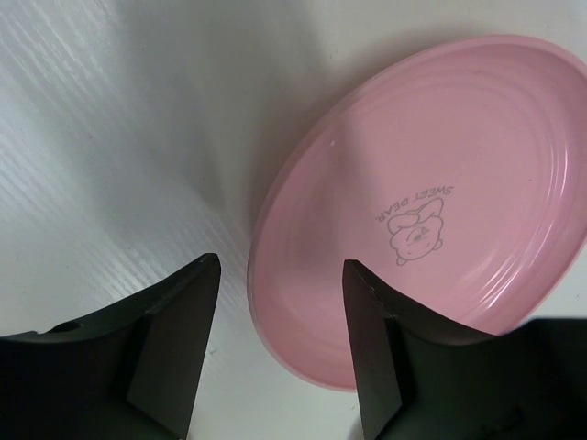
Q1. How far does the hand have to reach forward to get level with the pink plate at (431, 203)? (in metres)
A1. 0.050m

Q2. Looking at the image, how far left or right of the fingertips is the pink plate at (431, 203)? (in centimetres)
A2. 8.0cm right

